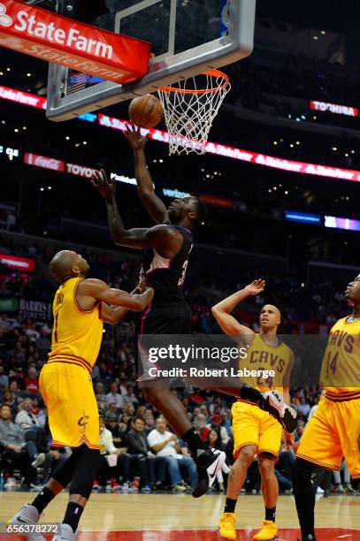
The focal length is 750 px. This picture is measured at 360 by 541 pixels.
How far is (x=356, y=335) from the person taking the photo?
19.5 ft

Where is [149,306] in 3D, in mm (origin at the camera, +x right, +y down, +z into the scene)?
(-235, 272, 5691)

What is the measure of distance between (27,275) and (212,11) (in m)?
19.6

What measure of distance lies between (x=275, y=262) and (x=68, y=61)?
1213 inches

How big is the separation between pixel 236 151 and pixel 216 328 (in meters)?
9.85

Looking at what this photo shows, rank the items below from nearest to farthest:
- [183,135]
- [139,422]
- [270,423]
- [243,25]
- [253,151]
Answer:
[243,25] < [270,423] < [183,135] < [139,422] < [253,151]

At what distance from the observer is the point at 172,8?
235 inches

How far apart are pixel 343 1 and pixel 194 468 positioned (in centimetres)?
3318

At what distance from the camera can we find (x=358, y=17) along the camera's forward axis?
135 feet

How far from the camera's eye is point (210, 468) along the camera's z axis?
5406 mm

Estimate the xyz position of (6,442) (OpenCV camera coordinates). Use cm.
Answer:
(-260, 258, 1123)

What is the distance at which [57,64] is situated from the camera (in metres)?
6.21

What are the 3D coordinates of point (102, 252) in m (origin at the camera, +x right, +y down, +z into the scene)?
(-3.07, -0.72, 29.55)

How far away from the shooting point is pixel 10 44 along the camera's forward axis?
5.65 metres

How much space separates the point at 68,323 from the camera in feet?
18.3

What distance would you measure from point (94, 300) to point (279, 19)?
39.1 m

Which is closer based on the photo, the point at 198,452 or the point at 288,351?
the point at 198,452

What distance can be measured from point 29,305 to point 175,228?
53.7ft

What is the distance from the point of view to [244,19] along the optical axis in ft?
16.9

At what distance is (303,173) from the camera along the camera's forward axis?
32656 mm

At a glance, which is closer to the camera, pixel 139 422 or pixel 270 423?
pixel 270 423

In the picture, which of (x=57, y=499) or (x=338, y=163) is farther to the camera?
(x=338, y=163)

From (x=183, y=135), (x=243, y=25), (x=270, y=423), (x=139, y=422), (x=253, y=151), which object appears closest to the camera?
(x=243, y=25)
